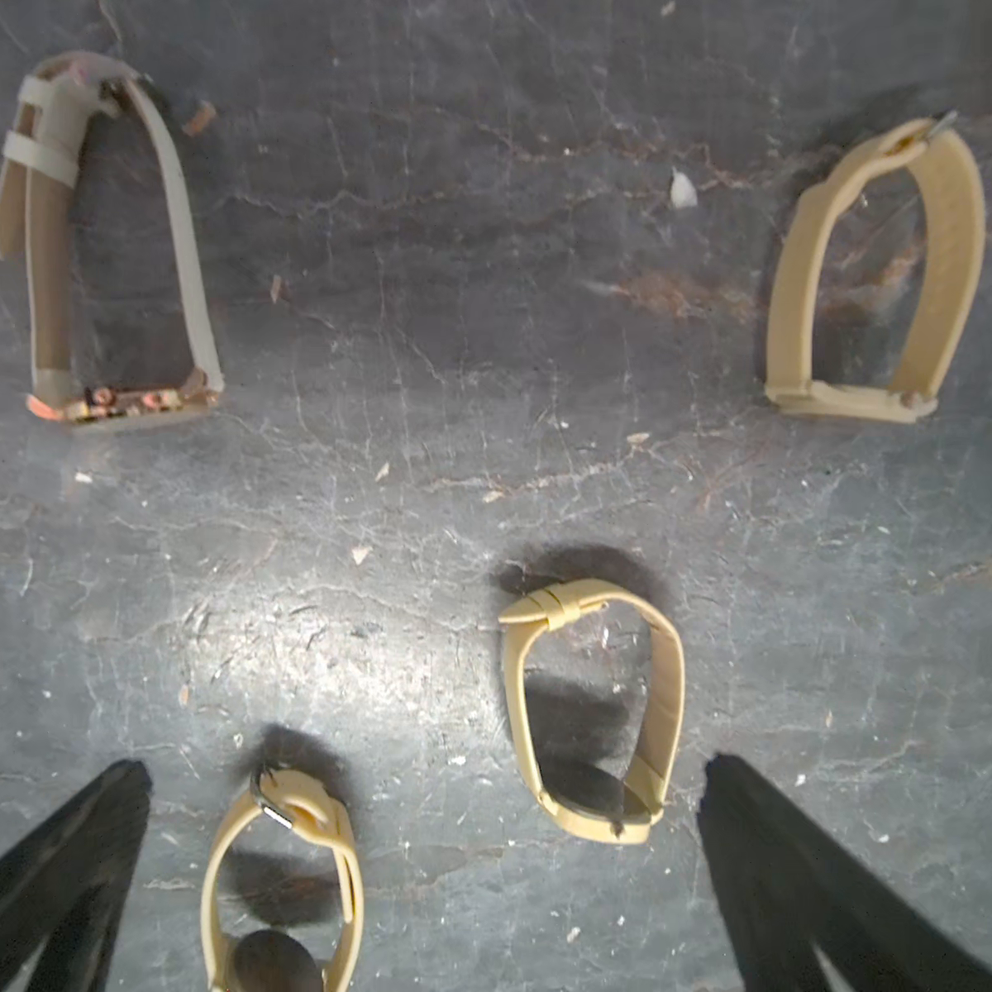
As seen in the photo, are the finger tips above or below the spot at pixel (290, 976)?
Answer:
above
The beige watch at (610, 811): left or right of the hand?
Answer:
right
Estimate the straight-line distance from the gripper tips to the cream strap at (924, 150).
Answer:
roughly 188 mm
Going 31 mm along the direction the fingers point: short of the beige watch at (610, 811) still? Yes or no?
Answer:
yes
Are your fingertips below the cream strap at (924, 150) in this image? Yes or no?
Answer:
yes
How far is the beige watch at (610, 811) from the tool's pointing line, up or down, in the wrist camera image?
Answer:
70 mm down
